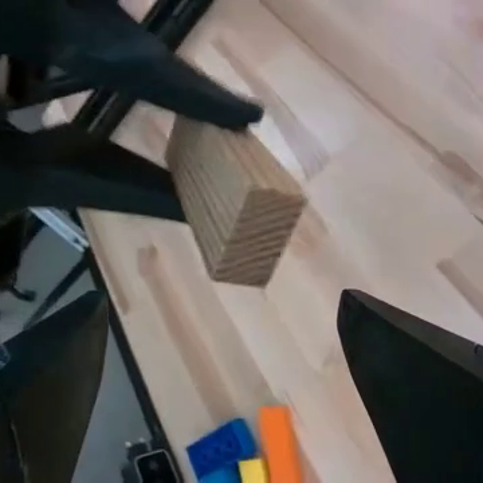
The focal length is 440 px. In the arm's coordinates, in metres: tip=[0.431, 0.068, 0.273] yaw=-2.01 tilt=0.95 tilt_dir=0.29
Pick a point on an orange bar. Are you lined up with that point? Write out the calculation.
Orange bar: pixel (277, 423)
Going straight down, the gripper lands at: (479, 348)
Error right in the image ≈ -0.159 m
Error up in the image ≈ -0.057 m
Image right, in the arm's axes = (cos(yaw), sin(yaw)) = (cos(-2.01), sin(-2.01)) = (-0.425, -0.905)
Image up, in the arm's axes = (-sin(yaw), cos(yaw)) = (0.905, -0.425)
Move = error right * image right + error up * image up = -0.159 * (-0.425, -0.905) + (-0.057) * (0.905, -0.425) = (0.016, 0.168) m
New position = tip + move = (0.431, 0.068) + (0.016, 0.168) = (0.447, 0.236) m
Length of the move = sqrt(0.016^2 + 0.168^2) = 0.169 m
Lined up (within 0.02 m)? 0.169 >= 0.02, so no
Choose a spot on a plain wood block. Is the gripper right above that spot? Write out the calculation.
Plain wood block: pixel (240, 193)
Going straight down, the gripper lands at: (479, 348)
Error right in the image ≈ 0.019 m (measured parallel to the ground, though from here the point appears left of the landing spot)
Error up in the image ≈ 0.021 m
Image right, in the arm's axes = (cos(yaw), sin(yaw)) = (cos(-2.01), sin(-2.01)) = (-0.425, -0.905)
Image up, in the arm's axes = (-sin(yaw), cos(yaw)) = (0.905, -0.425)
Move = error right * image right + error up * image up = 0.019 * (-0.425, -0.905) + 0.021 * (0.905, -0.425) = (0.011, -0.026) m
New position = tip + move = (0.431, 0.068) + (0.011, -0.026) = (0.442, 0.042) m
Length of the move = sqrt(0.011^2 + (-0.026)^2) = 0.028 m
Lined up (within 0.02 m)? 0.028 >= 0.02, so no
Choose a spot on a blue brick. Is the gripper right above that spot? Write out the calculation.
Blue brick: pixel (226, 447)
Going straight down, the gripper lands at: (479, 348)
Error right in the image ≈ -0.207 m
Error up in the image ≈ -0.081 m
Image right, in the arm's axes = (cos(yaw), sin(yaw)) = (cos(-2.01), sin(-2.01)) = (-0.425, -0.905)
Image up, in the arm's axes = (-sin(yaw), cos(yaw)) = (0.905, -0.425)
Move = error right * image right + error up * image up = -0.207 * (-0.425, -0.905) + (-0.081) * (0.905, -0.425) = (0.015, 0.222) m
New position = tip + move = (0.431, 0.068) + (0.015, 0.222) = (0.446, 0.290) m
Length of the move = sqrt(0.015^2 + 0.222^2) = 0.223 m
Lined up (within 0.02 m)? 0.223 >= 0.02, so no
